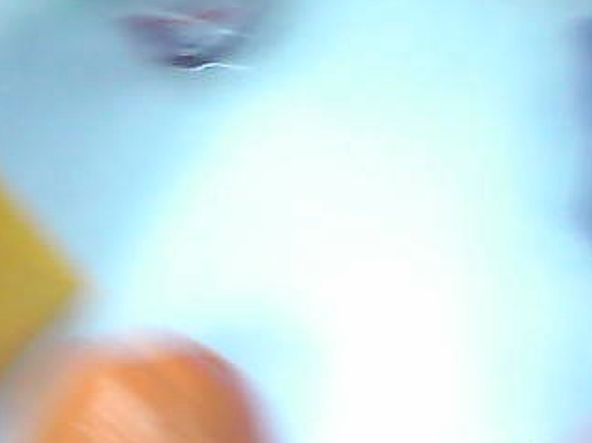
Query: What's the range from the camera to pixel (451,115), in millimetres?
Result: Estimated at 369mm.
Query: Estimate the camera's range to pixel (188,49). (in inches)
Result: The camera is 16.1in from pixel (188,49).
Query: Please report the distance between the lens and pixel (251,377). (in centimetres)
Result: It's 31.9cm away.
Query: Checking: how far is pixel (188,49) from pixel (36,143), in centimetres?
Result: About 9.0cm apart.
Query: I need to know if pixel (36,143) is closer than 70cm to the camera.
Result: yes
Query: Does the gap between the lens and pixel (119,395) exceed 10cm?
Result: yes
